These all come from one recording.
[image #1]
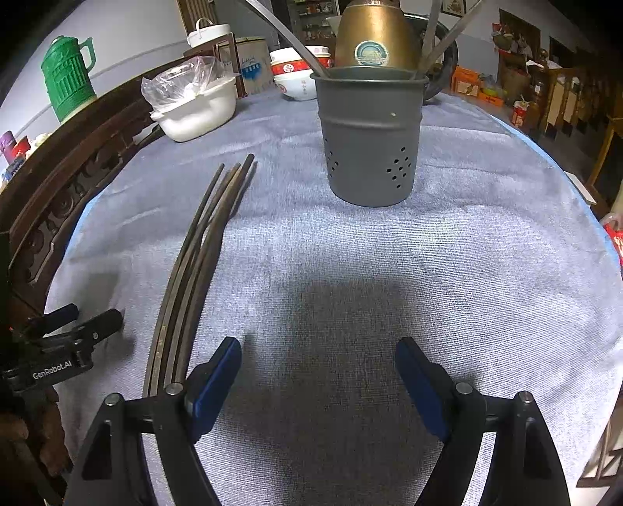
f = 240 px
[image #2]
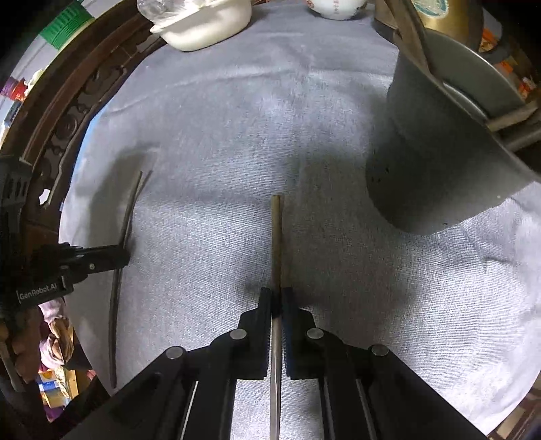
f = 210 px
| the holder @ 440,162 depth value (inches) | 2 |
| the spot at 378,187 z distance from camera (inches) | 4 |
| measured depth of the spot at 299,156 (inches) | 5 |
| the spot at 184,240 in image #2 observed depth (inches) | 6 |
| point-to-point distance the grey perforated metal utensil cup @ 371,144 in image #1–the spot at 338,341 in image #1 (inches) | 5 |
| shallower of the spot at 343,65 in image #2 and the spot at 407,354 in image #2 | spot at 407,354 in image #2 |
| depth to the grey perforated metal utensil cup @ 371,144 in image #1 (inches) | 5 |
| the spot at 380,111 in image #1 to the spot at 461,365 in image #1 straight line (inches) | 6 |
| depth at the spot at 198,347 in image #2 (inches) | 5 |
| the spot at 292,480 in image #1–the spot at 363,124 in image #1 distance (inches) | 8 |
